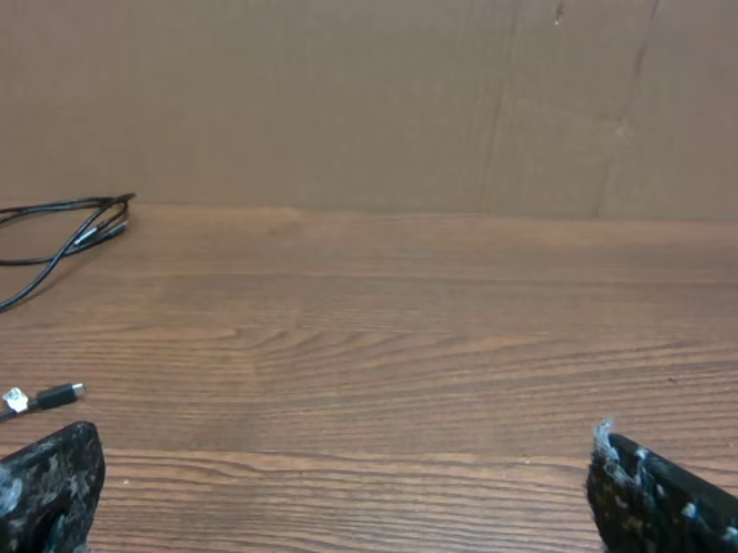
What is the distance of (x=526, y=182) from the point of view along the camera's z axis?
61.6cm

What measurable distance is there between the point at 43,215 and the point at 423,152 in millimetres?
450

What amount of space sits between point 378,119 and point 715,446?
43.7 centimetres

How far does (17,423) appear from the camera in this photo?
304mm

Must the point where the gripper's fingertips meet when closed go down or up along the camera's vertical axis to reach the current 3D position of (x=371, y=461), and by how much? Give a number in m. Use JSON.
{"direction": "down", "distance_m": 0.076}

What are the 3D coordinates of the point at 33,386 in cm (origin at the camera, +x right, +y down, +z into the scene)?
(-23.1, 7.5, 33.3)

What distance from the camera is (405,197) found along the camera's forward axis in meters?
0.622

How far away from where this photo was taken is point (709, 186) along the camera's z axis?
2.047ft

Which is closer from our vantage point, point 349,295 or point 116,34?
point 349,295

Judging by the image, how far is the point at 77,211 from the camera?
1.911ft

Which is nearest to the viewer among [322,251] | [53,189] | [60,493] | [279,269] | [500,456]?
[60,493]

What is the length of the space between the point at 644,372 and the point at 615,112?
1.100 ft

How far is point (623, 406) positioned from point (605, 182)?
360 millimetres

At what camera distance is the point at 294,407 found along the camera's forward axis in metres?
0.328

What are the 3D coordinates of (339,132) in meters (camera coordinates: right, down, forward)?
(-0.035, -0.167, 0.580)

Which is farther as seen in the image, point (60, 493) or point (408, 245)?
point (408, 245)

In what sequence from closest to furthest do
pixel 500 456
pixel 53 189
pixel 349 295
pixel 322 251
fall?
1. pixel 500 456
2. pixel 349 295
3. pixel 322 251
4. pixel 53 189

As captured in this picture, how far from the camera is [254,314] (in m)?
0.418

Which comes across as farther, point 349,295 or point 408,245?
point 408,245

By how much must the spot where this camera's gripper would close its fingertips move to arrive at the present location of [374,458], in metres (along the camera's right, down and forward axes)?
(0.007, 0.075, 0.202)

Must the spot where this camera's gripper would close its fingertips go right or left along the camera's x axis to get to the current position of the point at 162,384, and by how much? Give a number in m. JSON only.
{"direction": "left", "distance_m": 0.139}

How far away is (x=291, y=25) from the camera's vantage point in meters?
0.524

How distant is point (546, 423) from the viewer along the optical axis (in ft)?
1.076

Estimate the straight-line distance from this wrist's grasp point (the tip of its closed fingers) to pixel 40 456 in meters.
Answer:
0.051

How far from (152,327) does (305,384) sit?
0.142 meters

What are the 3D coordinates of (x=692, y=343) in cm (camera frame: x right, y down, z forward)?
(26.3, 5.4, 41.1)
